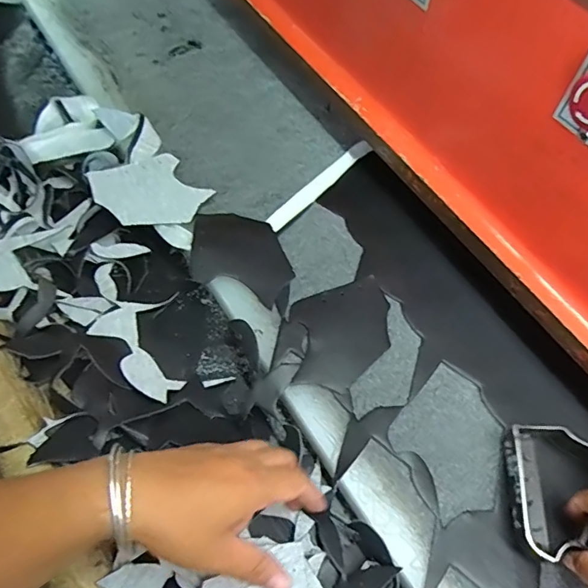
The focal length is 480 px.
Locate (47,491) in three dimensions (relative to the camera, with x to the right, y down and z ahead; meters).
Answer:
(-0.147, 0.118, 0.289)

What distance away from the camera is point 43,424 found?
41.9cm

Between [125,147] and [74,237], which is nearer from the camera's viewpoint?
[74,237]

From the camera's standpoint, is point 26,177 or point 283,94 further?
point 283,94

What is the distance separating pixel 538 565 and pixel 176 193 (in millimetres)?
521

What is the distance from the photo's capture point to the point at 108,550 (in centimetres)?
37.7

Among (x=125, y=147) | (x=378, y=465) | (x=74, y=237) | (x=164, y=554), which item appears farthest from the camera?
(x=125, y=147)

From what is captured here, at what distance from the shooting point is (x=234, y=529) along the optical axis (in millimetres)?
303

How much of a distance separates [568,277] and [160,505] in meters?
0.381

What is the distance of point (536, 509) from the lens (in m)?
0.382

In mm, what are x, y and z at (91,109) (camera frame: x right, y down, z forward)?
(-240, -218, 609)

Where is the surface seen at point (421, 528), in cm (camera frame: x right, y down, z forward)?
(10.9, 20.0, 39.4)

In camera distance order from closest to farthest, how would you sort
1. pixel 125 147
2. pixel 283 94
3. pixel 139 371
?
pixel 139 371
pixel 125 147
pixel 283 94

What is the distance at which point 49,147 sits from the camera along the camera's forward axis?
582 mm

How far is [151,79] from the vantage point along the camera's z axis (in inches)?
26.65

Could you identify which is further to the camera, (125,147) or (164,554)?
(125,147)

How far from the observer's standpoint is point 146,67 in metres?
0.686

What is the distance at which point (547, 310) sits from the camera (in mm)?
441

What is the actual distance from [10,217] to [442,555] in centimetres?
53.6

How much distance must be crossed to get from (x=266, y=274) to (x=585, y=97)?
12.50 inches

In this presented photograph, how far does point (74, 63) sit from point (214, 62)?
0.610ft

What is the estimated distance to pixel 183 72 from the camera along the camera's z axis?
691 mm

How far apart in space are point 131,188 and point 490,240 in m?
0.407
